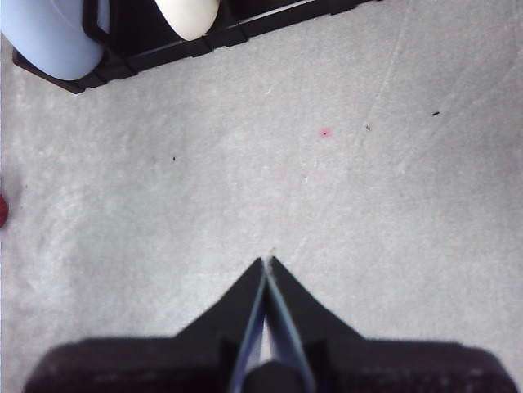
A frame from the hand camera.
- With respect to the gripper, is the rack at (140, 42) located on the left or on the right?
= left
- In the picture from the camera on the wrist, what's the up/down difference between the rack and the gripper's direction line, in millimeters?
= 81 up
